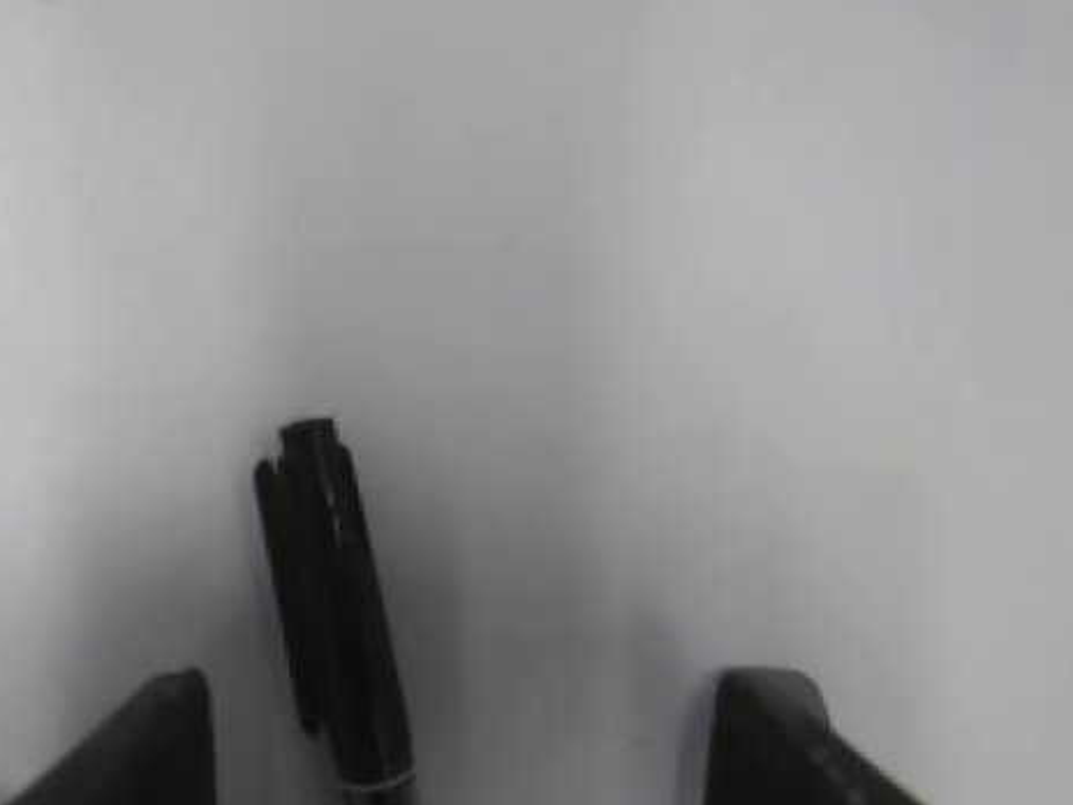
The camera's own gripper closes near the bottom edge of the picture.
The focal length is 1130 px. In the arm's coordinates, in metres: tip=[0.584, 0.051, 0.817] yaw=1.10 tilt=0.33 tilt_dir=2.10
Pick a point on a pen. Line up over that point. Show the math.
Pen: pixel (334, 621)
Where the gripper would land: (405, 681)
Gap right in the image: about -0.010 m
Gap up in the image: about 0.009 m
Image right, in the arm's axes = (cos(yaw), sin(yaw)) = (cos(1.10), sin(1.10)) = (0.454, 0.891)
Image up, in the arm's axes = (-sin(yaw), cos(yaw)) = (-0.891, 0.454)
Move = gap right * image right + gap up * image up = -0.010 * (0.454, 0.891) + 0.009 * (-0.891, 0.454) = (-0.013, -0.005) m
Target = tip + move = (0.584, 0.051) + (-0.013, -0.005) = (0.571, 0.046) m
Distance to move = sqrt((-0.013)^2 + (-0.005)^2) = 0.014 m
Lined up to begin with (within 0.02 m)? 0.014 < 0.02, so yes
